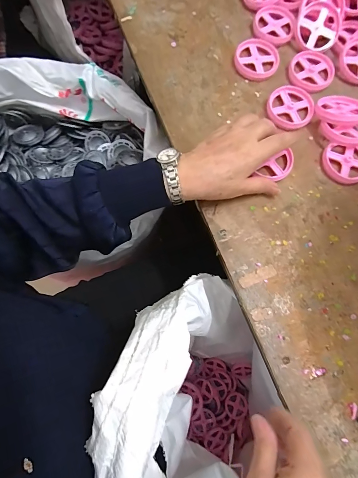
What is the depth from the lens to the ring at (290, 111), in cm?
38.7
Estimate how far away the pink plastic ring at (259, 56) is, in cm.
40.4
